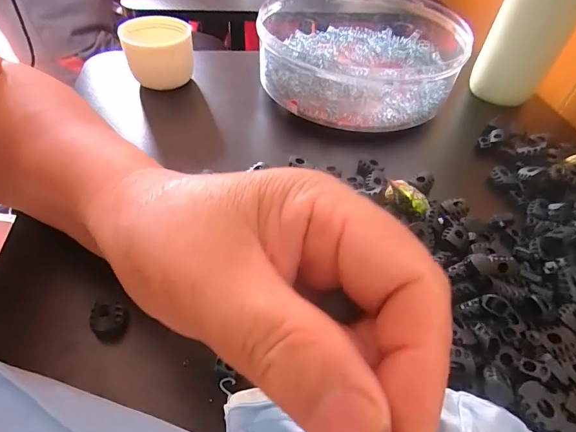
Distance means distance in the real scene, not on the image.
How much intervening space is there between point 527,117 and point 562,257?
21.3 centimetres

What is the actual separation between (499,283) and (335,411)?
17.6cm

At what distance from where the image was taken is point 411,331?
8.3cm

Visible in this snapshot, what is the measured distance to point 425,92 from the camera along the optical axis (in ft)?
1.117

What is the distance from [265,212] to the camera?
3.96 inches

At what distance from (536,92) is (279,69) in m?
0.262

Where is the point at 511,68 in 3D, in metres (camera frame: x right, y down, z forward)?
(0.244, -0.160, 0.415)

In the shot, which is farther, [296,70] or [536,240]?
[296,70]

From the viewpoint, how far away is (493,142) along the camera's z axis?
332mm

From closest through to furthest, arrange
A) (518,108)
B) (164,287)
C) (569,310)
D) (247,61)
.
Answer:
(164,287) → (569,310) → (518,108) → (247,61)

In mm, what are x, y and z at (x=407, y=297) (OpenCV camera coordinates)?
(28, 19, 86)

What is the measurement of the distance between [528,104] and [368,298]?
15.32 inches

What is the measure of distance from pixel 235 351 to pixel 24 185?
175mm

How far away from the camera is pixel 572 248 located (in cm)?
23.8

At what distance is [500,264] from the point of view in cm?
22.3

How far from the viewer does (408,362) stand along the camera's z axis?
0.081 meters

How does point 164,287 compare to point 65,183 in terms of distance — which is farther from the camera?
point 65,183

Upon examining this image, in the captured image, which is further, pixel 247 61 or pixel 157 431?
pixel 247 61

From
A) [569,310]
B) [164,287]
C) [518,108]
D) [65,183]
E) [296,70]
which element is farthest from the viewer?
[518,108]

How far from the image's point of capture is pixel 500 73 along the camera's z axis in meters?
0.412

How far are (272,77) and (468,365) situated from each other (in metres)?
0.281

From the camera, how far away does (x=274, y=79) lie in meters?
0.344

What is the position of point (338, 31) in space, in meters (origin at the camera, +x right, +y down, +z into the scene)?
(0.056, -0.207, 0.425)
